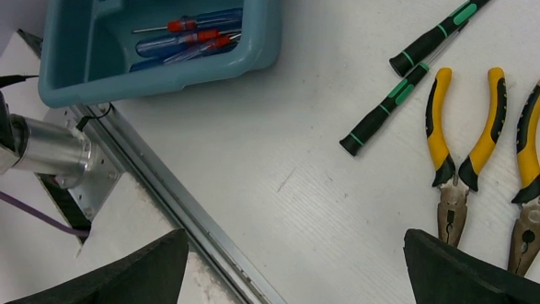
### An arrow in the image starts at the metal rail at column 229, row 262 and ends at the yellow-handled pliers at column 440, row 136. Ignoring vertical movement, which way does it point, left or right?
right

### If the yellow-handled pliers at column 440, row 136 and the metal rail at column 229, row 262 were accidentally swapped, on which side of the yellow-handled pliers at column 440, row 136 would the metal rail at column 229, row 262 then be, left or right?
right

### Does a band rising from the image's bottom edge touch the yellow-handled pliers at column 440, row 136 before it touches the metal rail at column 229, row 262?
no

